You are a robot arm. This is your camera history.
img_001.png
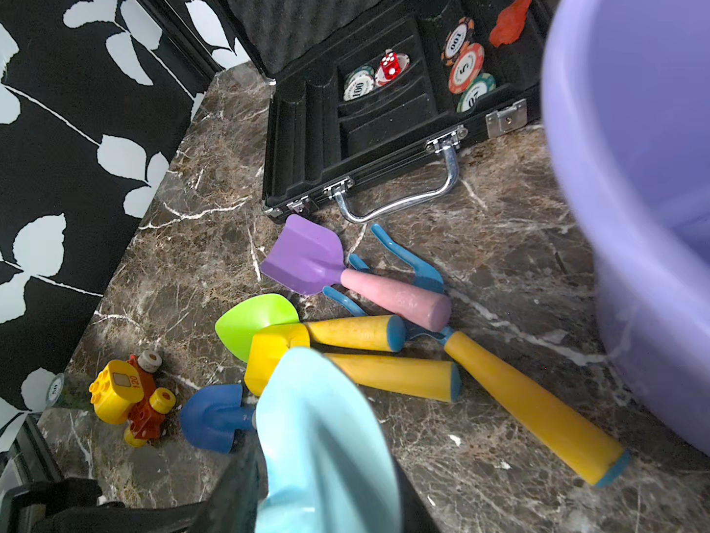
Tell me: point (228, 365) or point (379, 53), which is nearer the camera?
point (228, 365)
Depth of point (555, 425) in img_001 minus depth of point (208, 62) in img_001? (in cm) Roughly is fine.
-48
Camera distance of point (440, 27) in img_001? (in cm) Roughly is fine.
39
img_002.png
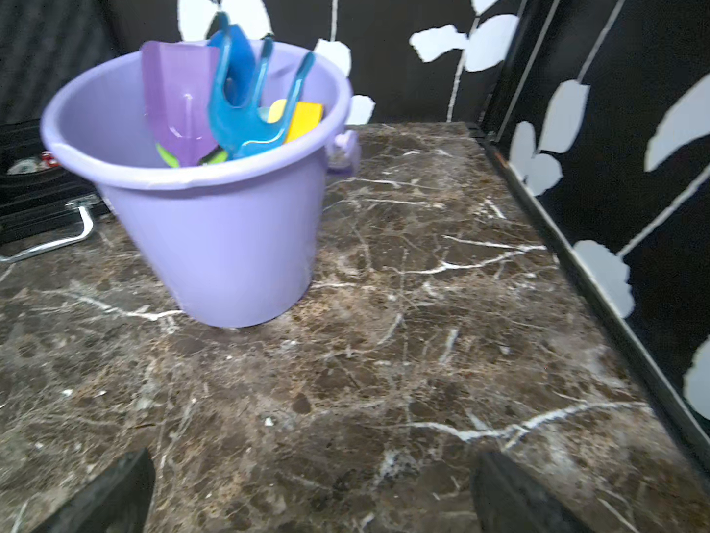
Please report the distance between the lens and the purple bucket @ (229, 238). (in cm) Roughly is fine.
21
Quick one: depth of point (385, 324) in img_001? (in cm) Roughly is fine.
25
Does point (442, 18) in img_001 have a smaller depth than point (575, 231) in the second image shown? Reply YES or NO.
YES.
